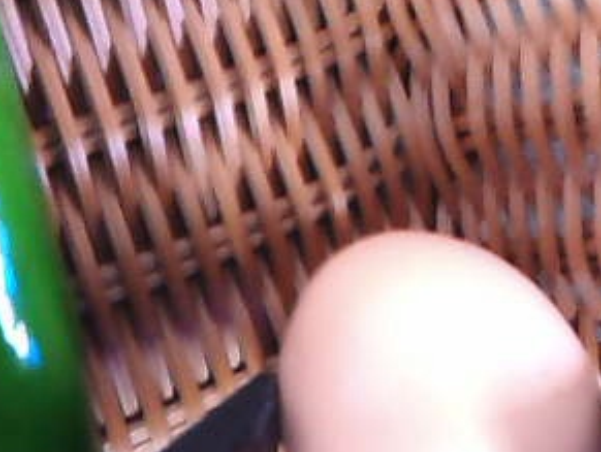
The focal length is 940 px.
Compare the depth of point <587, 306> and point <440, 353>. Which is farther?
point <587, 306>
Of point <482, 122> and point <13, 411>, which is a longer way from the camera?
point <482, 122>
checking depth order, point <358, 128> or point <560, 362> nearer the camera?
point <560, 362>
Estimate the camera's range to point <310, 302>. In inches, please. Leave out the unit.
5.0
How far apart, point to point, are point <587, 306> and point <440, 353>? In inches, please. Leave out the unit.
1.3
